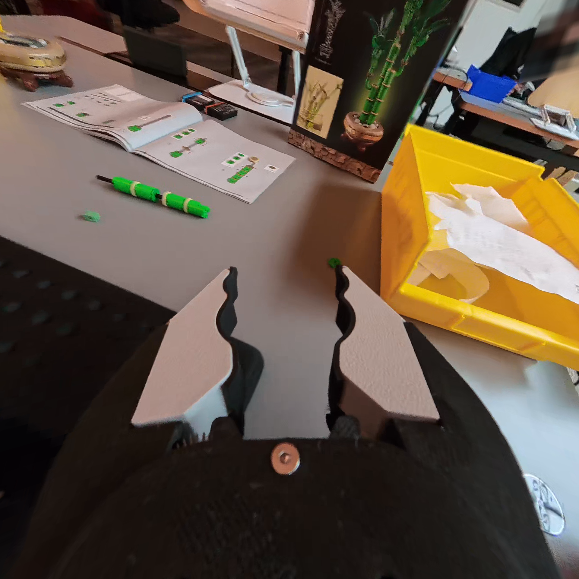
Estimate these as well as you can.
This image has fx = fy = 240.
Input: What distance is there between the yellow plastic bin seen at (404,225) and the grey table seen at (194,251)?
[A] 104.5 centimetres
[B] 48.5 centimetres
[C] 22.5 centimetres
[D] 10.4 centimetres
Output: C
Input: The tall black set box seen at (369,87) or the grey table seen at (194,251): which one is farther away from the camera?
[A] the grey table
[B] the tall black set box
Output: B
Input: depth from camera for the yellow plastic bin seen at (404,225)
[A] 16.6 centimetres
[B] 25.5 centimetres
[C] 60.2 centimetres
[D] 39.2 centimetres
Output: B
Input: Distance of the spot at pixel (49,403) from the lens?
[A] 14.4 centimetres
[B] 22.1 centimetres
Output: A
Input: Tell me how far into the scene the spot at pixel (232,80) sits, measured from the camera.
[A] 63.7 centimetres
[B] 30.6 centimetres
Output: A
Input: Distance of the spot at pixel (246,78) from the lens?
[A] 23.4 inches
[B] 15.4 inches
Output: A
